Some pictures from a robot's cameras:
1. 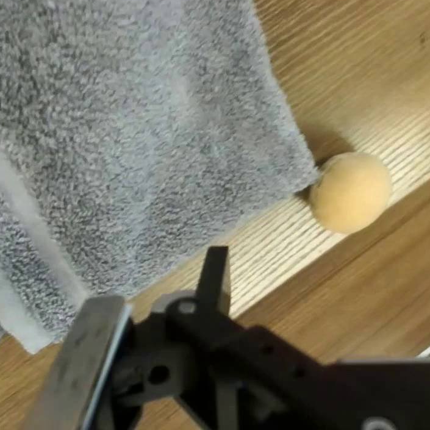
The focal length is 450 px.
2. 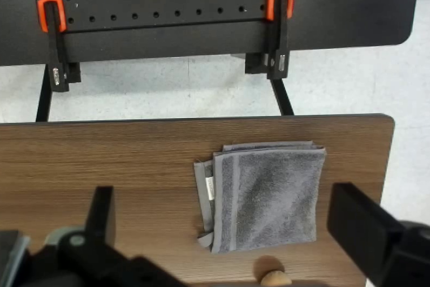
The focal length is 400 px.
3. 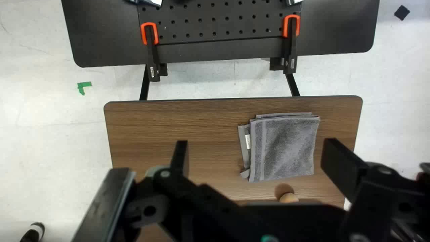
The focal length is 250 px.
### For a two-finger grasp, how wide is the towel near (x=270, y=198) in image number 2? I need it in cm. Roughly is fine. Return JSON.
{"value_cm": 18}

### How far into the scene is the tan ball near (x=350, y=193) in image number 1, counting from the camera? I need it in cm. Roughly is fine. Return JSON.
{"value_cm": 25}

